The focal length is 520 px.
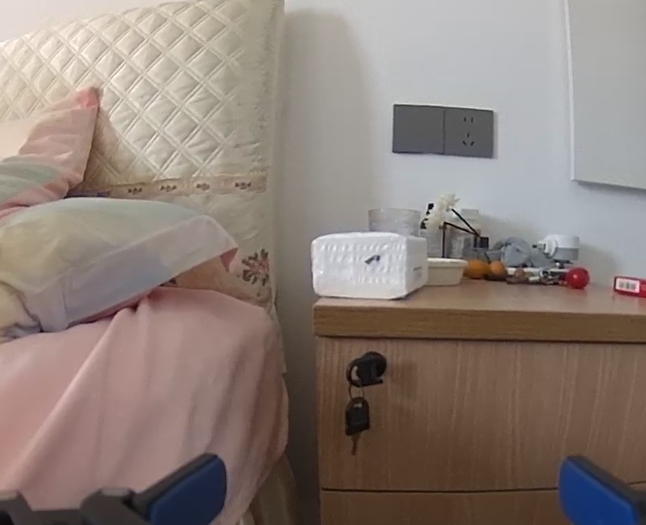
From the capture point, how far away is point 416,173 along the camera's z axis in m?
0.88

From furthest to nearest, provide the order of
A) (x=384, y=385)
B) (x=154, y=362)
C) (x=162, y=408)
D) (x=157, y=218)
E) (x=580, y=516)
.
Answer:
(x=157, y=218)
(x=384, y=385)
(x=154, y=362)
(x=162, y=408)
(x=580, y=516)

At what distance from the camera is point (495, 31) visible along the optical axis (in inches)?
33.04

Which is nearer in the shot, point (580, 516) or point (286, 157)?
point (580, 516)

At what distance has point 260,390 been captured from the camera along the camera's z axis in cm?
55.3

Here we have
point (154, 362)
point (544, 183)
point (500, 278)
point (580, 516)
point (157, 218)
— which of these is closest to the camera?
point (580, 516)

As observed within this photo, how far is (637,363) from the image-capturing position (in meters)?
0.40

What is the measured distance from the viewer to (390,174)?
2.888 feet

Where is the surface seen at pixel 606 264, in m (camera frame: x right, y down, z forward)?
(0.506, -0.009, 0.828)

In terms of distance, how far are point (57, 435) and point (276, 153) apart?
719mm

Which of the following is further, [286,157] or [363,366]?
[286,157]

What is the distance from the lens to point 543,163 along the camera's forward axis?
84.0cm

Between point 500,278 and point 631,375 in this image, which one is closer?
point 631,375

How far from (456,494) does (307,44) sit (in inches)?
30.79

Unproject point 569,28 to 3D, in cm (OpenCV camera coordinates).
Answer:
(42.7, -44.9, 79.7)

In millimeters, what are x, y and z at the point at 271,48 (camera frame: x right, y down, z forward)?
(-96, -366, 825)

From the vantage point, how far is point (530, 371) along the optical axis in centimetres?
41.7

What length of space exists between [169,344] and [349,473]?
0.20m

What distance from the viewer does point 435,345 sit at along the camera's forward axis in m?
0.43

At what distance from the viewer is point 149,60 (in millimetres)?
805

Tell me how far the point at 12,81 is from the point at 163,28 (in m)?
0.34

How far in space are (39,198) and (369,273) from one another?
0.45 m

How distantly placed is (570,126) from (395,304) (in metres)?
0.60
